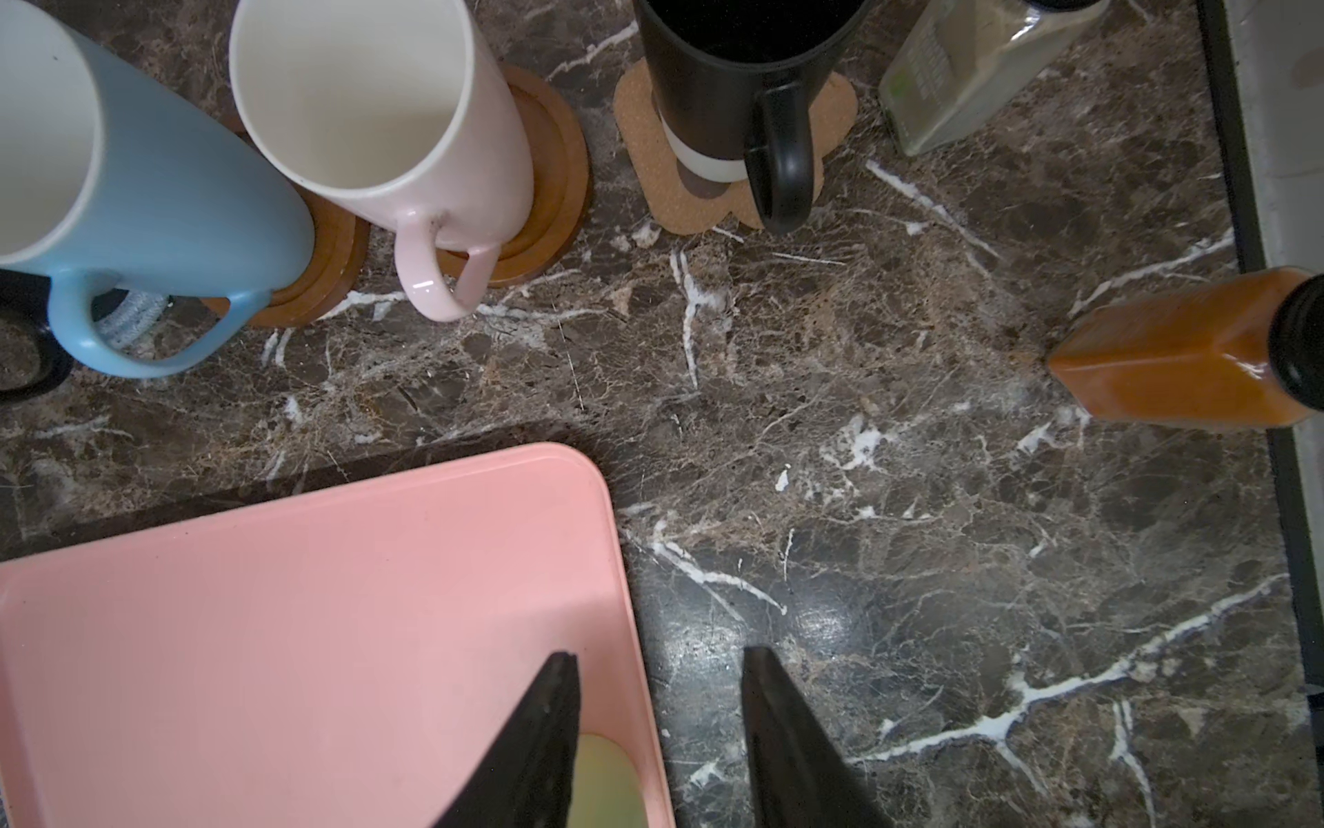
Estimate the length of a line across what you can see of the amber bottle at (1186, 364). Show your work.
Actual size: about 5.2 cm
Opposite edges: (1185, 290), (1187, 424)
Size in pixels = sqrt((1187 - 1185)^2 + (424 - 290)^2) = 134 px
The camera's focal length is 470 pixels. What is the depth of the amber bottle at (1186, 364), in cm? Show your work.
Distance = focal length * actual size / size in pixels = 470 * 5.2 / 134 = 18.2 cm
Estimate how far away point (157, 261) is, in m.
0.18
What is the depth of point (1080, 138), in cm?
24.4
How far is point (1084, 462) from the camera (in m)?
0.25
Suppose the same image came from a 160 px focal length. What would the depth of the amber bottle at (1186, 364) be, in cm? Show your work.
Distance = focal length * actual size / size in pixels = 160 * 5.2 / 134 = 6.2 cm
